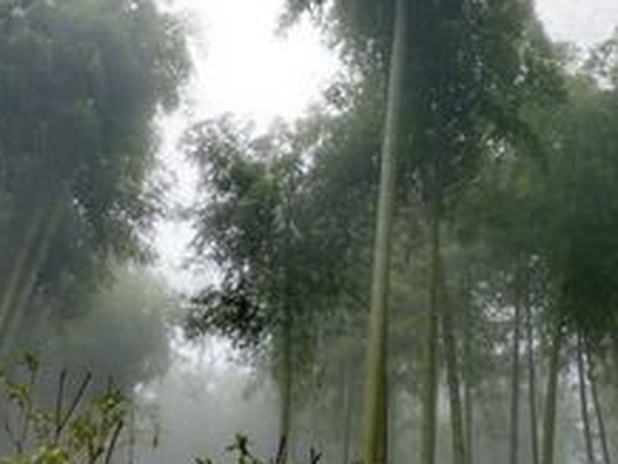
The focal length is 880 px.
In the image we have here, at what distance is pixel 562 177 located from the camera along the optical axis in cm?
729

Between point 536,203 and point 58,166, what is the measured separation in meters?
4.53

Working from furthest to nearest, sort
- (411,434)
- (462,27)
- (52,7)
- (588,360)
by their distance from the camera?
(411,434) → (588,360) → (52,7) → (462,27)

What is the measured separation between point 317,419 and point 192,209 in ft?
17.7

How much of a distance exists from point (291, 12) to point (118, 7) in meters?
2.44

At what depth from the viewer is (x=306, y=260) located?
781 cm

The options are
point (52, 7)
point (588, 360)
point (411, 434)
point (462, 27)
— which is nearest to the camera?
point (462, 27)

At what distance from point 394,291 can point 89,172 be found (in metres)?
3.35

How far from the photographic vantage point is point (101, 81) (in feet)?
27.0

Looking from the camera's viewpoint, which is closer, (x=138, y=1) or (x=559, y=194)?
(x=559, y=194)

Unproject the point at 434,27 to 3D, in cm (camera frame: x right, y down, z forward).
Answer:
(93, -151, 642)

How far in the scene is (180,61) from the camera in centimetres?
872

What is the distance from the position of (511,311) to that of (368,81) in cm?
419

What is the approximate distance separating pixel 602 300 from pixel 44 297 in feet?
19.2

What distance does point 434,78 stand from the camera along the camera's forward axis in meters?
6.66

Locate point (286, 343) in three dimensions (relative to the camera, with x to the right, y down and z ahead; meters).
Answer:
(-0.19, 0.98, 7.86)

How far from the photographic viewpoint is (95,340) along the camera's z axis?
1239cm

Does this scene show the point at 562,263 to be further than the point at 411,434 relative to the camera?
No

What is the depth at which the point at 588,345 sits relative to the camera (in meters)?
8.59

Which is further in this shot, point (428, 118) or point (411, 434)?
point (411, 434)

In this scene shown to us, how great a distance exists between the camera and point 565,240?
7169 mm

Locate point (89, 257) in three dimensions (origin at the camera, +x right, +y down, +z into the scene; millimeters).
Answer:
(-2311, 266, 9462)

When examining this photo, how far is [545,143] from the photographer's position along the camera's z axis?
7.60 meters
